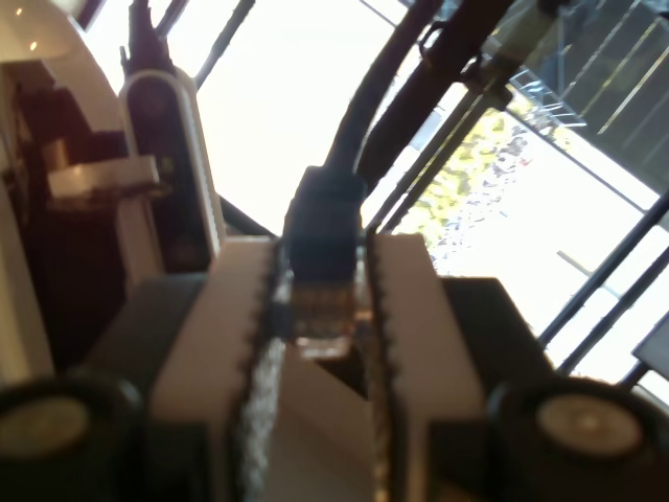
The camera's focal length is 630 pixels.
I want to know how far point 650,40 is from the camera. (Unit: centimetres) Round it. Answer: 288
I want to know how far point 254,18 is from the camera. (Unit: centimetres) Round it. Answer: 316
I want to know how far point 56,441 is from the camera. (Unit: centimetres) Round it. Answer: 6
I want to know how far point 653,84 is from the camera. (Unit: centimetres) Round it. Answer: 298
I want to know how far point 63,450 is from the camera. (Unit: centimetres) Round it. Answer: 6
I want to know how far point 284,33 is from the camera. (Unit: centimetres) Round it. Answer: 320
